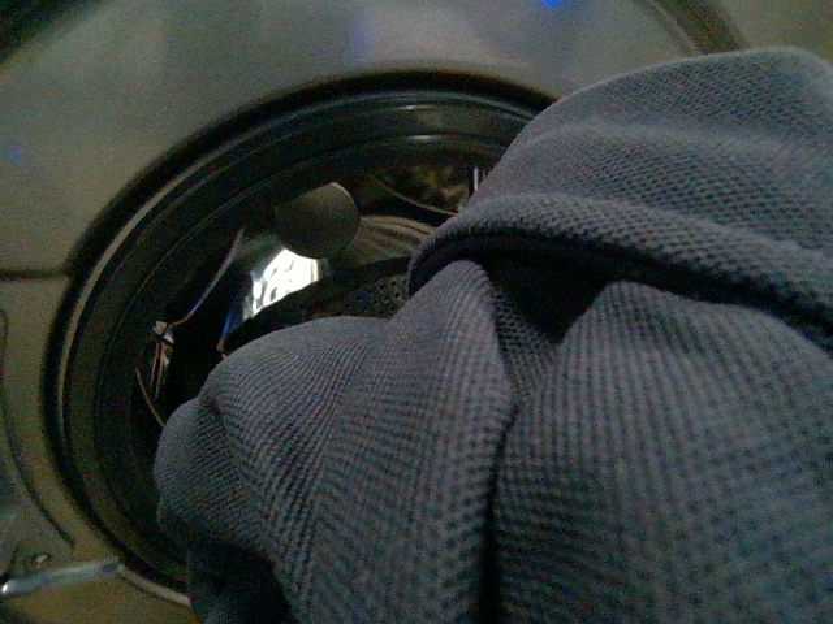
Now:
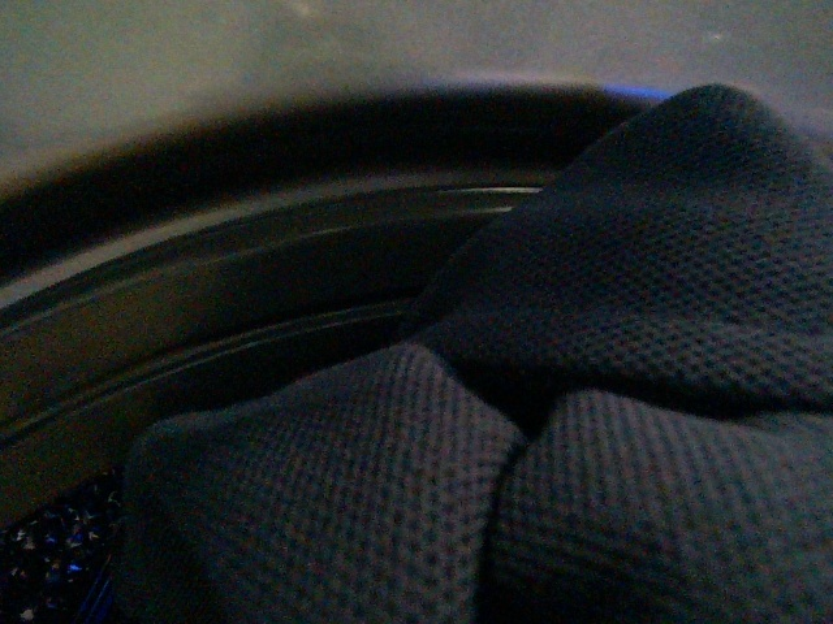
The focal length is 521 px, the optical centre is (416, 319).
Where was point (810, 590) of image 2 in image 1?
on the gripper
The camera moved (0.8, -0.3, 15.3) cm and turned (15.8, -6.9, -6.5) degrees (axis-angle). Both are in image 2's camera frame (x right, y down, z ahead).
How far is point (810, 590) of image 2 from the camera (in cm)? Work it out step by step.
Same point in image 1: it moves with the camera, so can't triangulate
Depth ~ 4.8 cm
